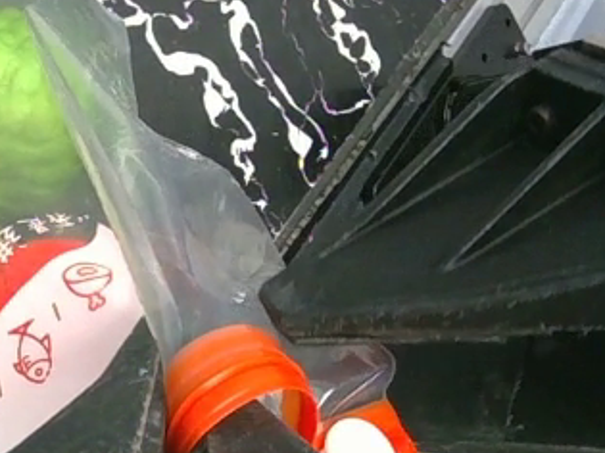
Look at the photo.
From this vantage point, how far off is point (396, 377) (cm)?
Approx. 19.2 cm

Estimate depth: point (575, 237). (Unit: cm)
Approx. 16.6 cm

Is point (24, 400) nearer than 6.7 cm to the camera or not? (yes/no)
No

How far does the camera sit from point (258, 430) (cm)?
Approx. 9.1 cm

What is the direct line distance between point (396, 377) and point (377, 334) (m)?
Approx. 0.031 m

